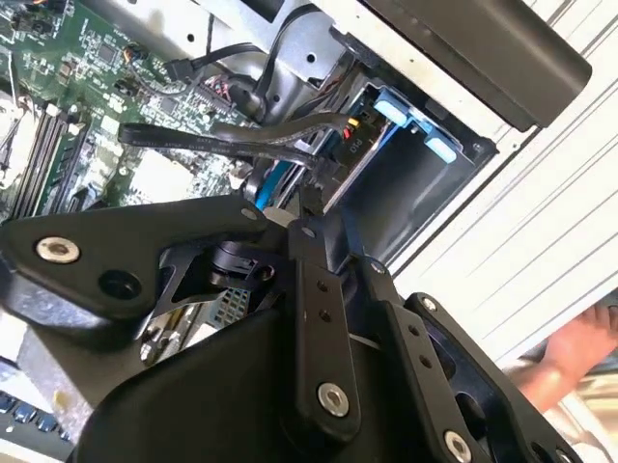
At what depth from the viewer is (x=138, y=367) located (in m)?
0.07

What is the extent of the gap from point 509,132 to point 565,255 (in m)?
0.28

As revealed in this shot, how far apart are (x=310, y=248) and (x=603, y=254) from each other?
1.298 ft

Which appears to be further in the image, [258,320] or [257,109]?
[257,109]

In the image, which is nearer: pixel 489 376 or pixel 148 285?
pixel 148 285

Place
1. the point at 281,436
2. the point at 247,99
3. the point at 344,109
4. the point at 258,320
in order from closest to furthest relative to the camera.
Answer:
the point at 281,436 → the point at 258,320 → the point at 344,109 → the point at 247,99

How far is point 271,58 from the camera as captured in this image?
0.22 meters

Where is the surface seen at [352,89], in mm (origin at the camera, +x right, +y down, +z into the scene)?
(24, -76, 205)

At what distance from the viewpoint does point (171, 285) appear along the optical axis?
0.09 m

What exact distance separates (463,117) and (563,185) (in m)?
0.25

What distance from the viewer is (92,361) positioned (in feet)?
0.21

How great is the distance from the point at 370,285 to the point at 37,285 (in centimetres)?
7.9

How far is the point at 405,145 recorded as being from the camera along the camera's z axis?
0.29 meters

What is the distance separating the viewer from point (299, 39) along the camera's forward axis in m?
0.22

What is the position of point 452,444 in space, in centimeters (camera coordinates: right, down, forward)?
(2.5, 3.6, 6.4)

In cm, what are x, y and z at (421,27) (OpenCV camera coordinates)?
(4.5, -8.1, 15.1)

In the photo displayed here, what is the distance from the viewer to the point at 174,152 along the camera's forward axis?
0.34 meters

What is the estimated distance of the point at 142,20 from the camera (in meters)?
0.30

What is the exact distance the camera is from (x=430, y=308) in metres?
0.11

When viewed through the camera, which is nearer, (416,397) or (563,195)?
(416,397)

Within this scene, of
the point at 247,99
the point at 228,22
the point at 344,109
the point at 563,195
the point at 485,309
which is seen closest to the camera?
the point at 344,109

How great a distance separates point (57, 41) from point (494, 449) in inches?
14.97
